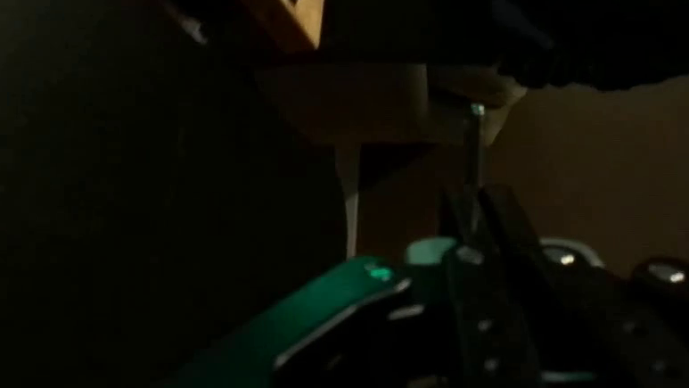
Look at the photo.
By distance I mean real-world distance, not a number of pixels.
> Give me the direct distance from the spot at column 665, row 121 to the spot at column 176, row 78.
67.6 inches.
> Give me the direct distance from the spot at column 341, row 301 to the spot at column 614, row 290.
1.9 inches.
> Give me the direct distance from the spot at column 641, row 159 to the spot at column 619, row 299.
74.9 inches.
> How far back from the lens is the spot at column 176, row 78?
17.0 inches.
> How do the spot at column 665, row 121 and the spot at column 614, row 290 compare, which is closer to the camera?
The spot at column 614, row 290.
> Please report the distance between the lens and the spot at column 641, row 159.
72.1 inches.
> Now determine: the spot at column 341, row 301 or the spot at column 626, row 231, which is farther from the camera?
The spot at column 626, row 231.
